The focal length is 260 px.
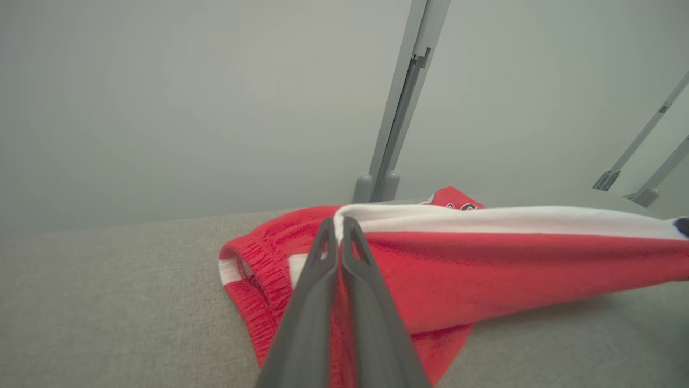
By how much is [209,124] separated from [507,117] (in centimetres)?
66.9

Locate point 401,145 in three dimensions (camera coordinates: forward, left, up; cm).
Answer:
(60.5, -12.8, 13.9)

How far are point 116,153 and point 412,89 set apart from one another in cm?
52.8

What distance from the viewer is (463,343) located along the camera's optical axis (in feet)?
0.568

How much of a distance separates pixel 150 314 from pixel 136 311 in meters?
0.010

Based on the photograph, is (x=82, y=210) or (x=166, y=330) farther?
(x=82, y=210)

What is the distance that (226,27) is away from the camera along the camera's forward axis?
0.355 m

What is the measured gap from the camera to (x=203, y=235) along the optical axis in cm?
22.2

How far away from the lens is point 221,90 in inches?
15.74

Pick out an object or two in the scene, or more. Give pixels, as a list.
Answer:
- garment (484, 269)

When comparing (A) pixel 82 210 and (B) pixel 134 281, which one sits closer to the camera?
(B) pixel 134 281

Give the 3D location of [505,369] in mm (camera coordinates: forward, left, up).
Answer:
(163, -101, -104)

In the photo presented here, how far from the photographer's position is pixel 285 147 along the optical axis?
0.495 metres

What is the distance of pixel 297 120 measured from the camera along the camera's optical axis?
472 mm

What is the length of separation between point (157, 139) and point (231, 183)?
0.136m

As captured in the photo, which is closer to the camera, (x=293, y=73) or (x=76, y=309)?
(x=76, y=309)

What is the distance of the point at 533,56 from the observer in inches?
22.08

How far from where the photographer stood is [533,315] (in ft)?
0.660
